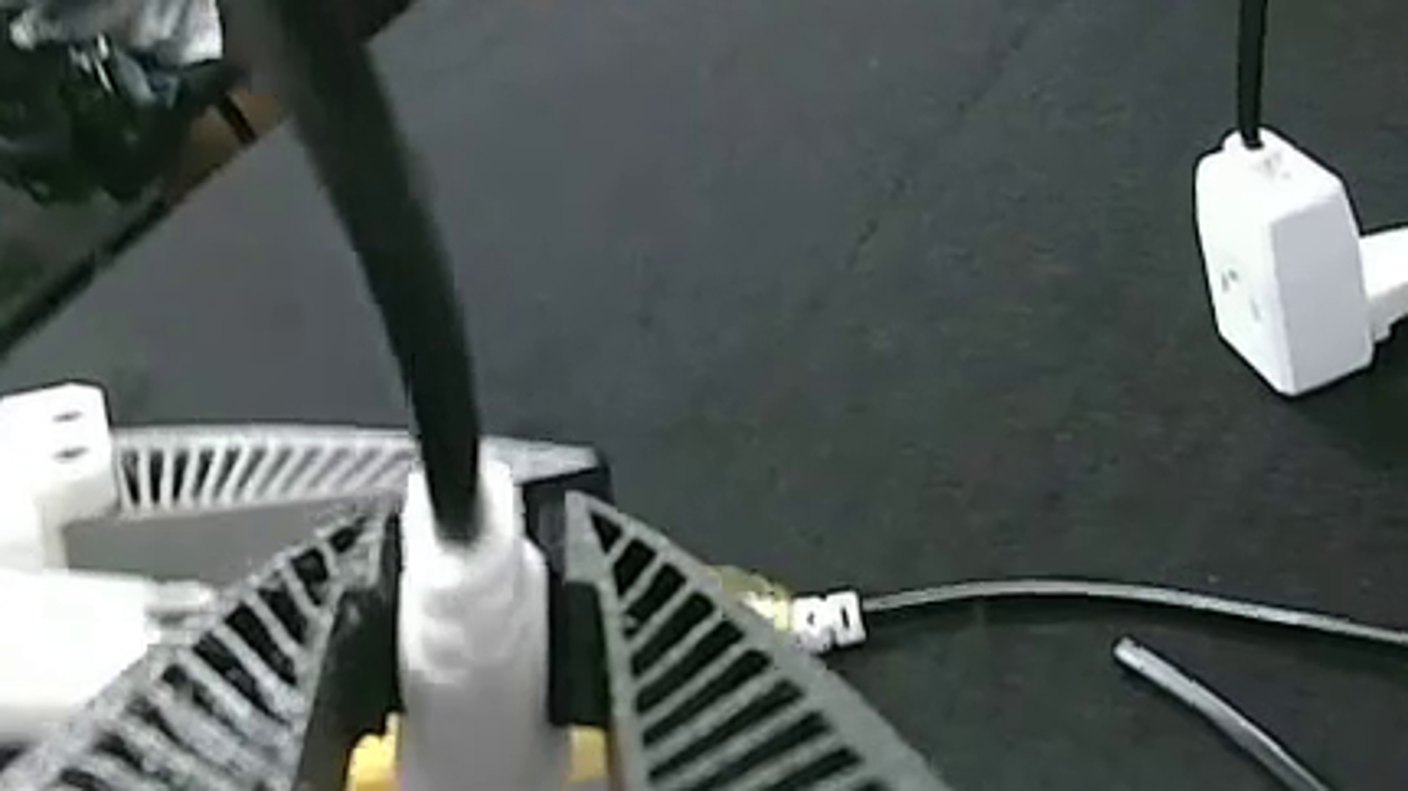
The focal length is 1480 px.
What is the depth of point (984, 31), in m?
0.453
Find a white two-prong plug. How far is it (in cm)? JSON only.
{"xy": [1308, 295], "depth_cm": 28.5}
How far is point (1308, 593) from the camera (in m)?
0.265
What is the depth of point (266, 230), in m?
0.608
